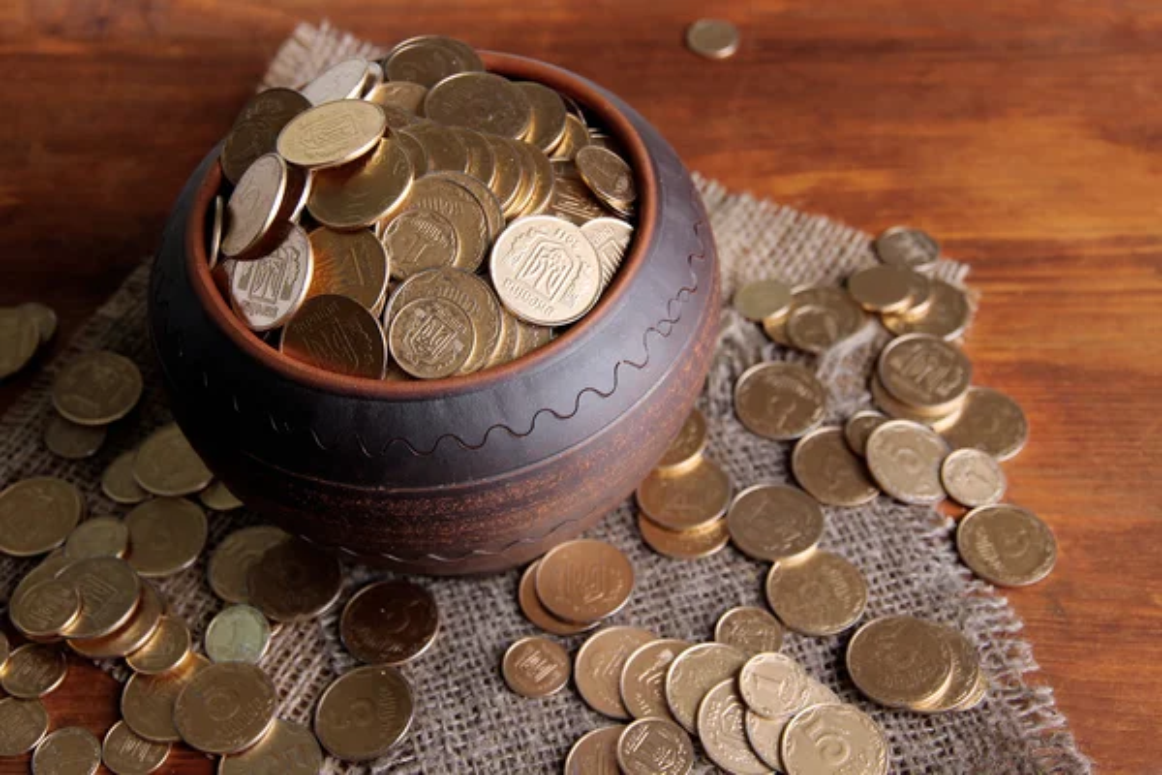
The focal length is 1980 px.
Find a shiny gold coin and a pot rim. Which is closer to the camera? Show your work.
Shiny gold coin: pixel (225, 708), depth ~ 43.8 cm
Pot rim: pixel (465, 380), depth ~ 38.6 cm
Compare the depths: 38.6 < 43.8
Answer: pot rim
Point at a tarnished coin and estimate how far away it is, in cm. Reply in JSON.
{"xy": [1006, 545], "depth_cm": 46.4}
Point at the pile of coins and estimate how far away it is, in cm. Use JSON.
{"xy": [417, 216], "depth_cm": 40.1}
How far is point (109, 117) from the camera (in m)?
0.57
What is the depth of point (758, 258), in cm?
52.8
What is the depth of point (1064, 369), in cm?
50.0
